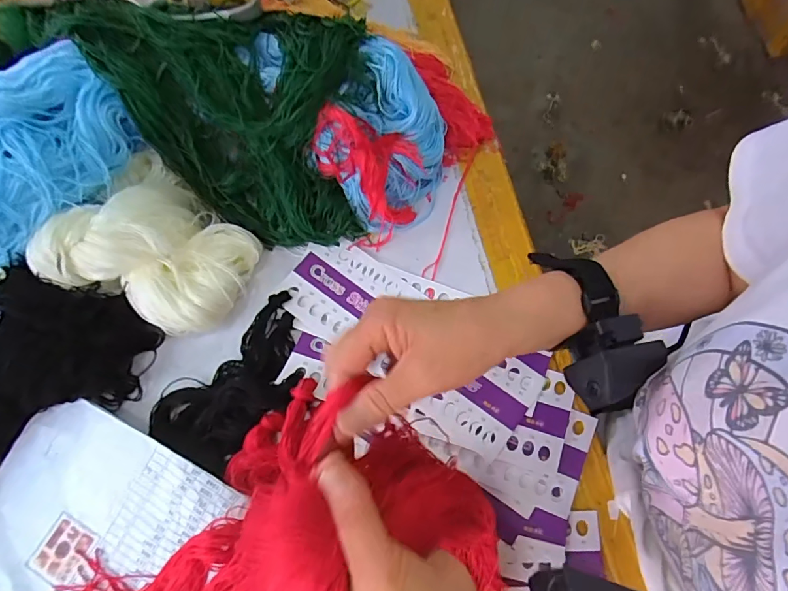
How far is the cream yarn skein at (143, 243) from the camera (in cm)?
37.8
